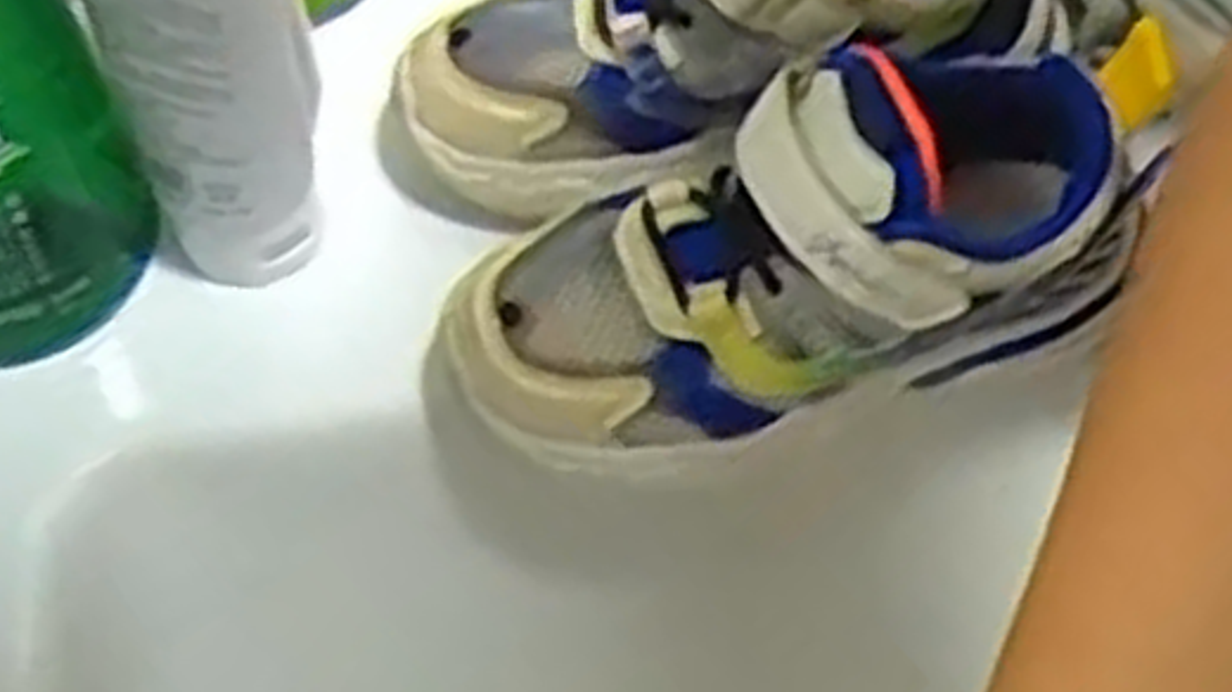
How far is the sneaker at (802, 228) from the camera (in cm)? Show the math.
Edge pixels: (455, 377), (1168, 143)
Physical span across the line of sight: about 18.7 cm
Span in the image = sqrt((1168 - 455)^2 + (377 - 143)^2) = 750 px
Focal length: about 1850 px
Depth = focal length * physical span / span in the image = 1850 * 18.7 / 750 = 46.1 cm
